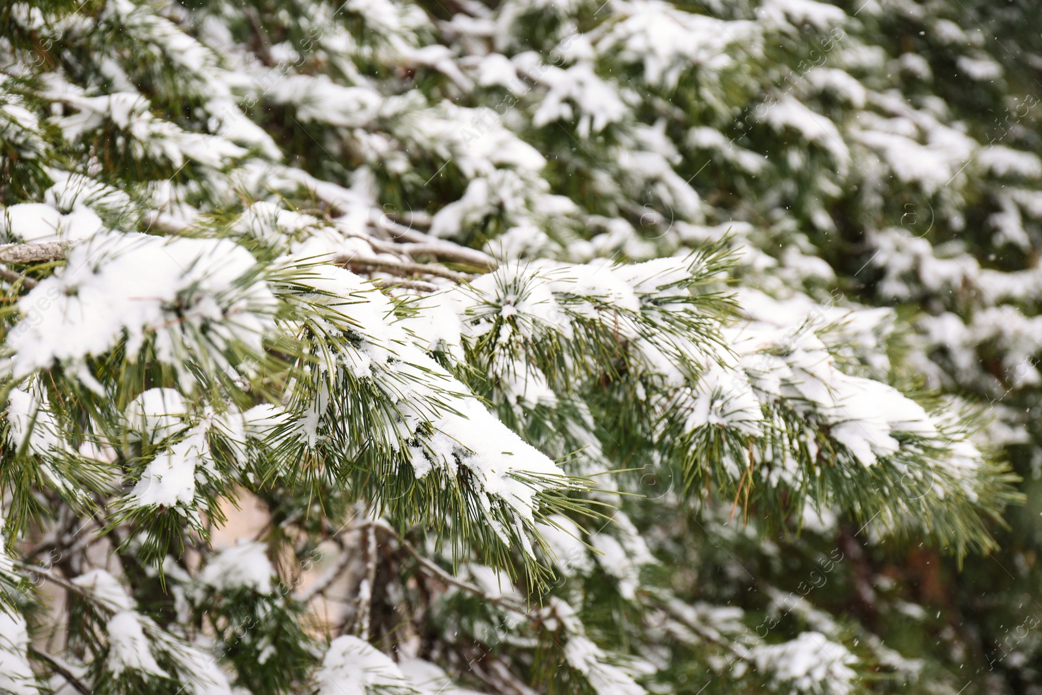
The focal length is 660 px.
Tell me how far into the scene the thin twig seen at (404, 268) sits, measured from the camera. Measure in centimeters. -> Approximately 49.2cm.
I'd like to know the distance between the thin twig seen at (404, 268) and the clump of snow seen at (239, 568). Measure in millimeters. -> Roughly 399mm in a straight line.
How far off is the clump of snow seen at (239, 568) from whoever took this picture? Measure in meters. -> It's 0.683m away.
